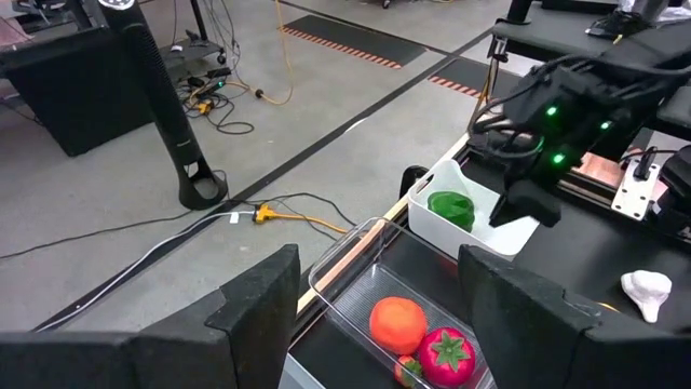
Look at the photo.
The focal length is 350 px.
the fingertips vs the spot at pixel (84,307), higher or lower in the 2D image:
higher
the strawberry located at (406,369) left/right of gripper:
right
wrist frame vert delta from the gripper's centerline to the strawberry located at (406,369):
down by 293 millimeters
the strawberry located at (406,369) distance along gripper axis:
240 millimeters
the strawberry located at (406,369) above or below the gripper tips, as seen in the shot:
below
